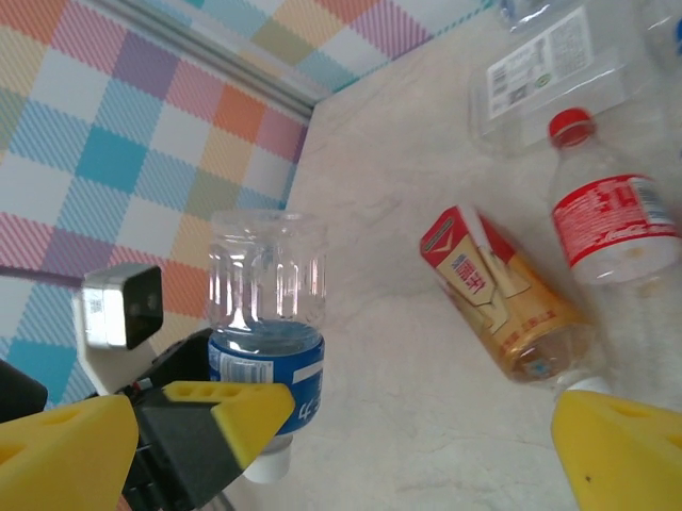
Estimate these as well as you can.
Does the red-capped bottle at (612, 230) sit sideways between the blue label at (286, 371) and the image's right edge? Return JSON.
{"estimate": "yes"}
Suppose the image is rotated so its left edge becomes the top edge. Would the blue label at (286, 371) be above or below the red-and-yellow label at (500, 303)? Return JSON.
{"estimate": "above"}
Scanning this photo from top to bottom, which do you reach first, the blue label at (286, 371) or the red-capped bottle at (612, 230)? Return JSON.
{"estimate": "the red-capped bottle"}
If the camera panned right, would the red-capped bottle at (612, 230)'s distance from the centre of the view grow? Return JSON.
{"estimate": "no"}
